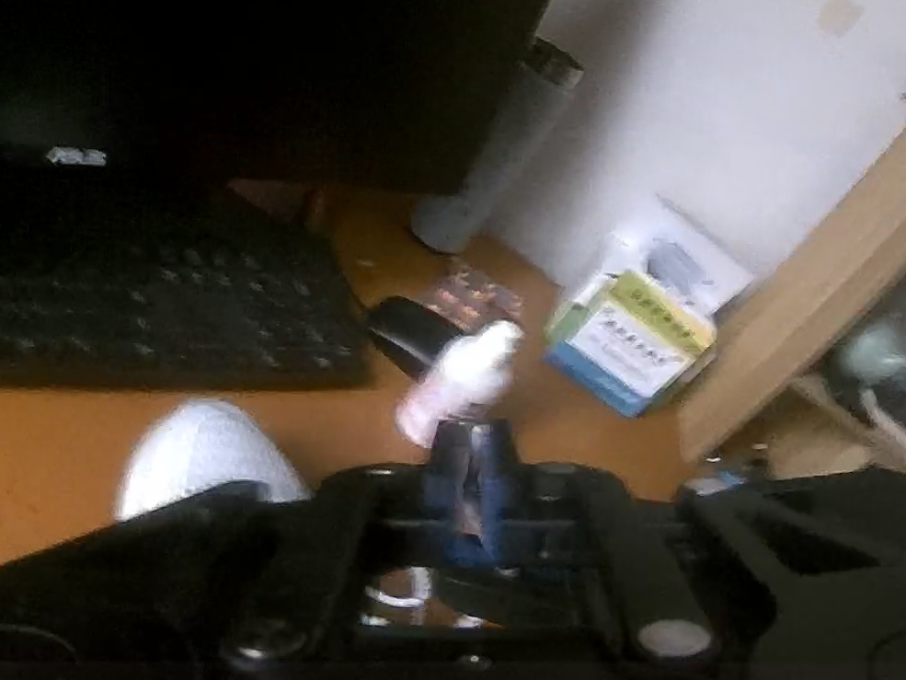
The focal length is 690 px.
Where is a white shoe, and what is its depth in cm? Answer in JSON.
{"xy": [207, 461], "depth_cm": 29.8}
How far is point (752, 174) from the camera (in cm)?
63.7
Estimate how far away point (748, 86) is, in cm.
60.0
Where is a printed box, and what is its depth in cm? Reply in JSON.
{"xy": [630, 340], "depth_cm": 57.8}
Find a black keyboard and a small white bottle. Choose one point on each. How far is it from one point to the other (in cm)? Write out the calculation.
Black keyboard: at (37, 298), depth: about 33.7 cm
Small white bottle: at (460, 374), depth: about 42.6 cm
Difference across the image: about 24.6 cm
Depth difference = 42.6 - 33.7 = 8.9 cm
Straight-line distance = sqrt(difference across the image^2 + depth difference^2) = sqrt(24.6^2 + 8.9^2) = 26.2 cm
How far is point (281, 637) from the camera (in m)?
0.06
